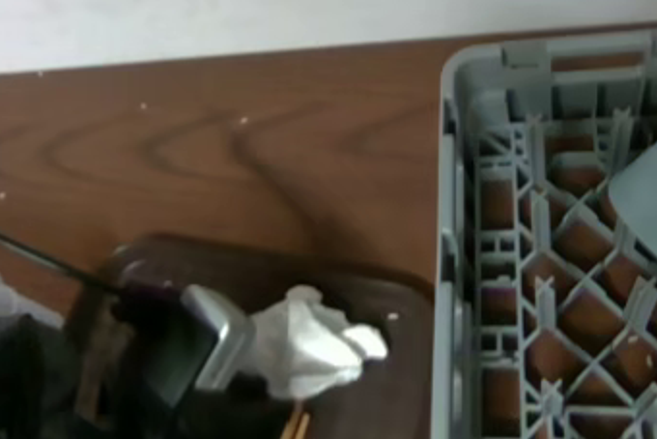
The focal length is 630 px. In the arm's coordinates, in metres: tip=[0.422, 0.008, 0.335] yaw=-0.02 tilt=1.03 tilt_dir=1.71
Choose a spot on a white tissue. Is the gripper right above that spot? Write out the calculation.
White tissue: at (310, 352)
Spot straight below the gripper: below the image
Error right in the image ≈ -0.130 m
Error up in the image ≈ 0.087 m
Image right, in the arm's axes = (cos(yaw), sin(yaw)) = (cos(-0.02), sin(-0.02)) = (1.000, -0.020)
Image up, in the arm's axes = (-sin(yaw), cos(yaw)) = (0.020, 1.000)
Move = error right · image right + error up · image up = -0.130 · (1.000, -0.020) + 0.087 · (0.020, 1.000) = (-0.128, 0.090) m
Goal = tip + move = (0.422, 0.008) + (-0.128, 0.090) = (0.294, 0.098) m
Length of the move = √((-0.128)² + 0.090²) = 0.156 m
Lined up (within 0.02 m)? 0.156 ≥ 0.02, so no
